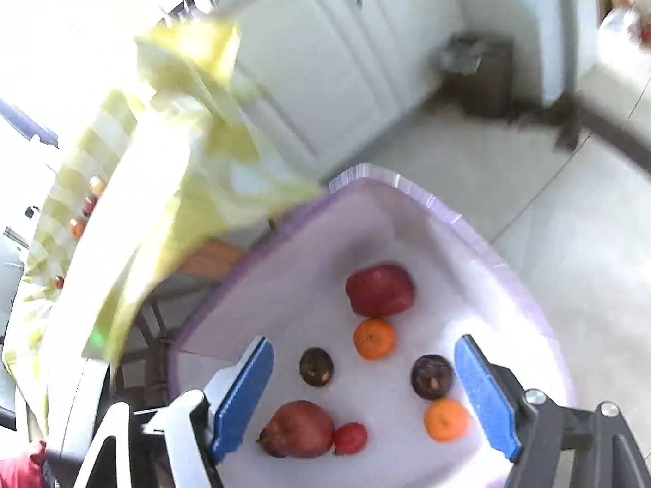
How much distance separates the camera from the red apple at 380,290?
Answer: 10.7 inches
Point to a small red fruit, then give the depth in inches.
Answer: 350,437, 9.9 inches
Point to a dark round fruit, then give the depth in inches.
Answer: 316,366, 11.8 inches
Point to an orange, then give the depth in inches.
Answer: 375,338, 11.1 inches
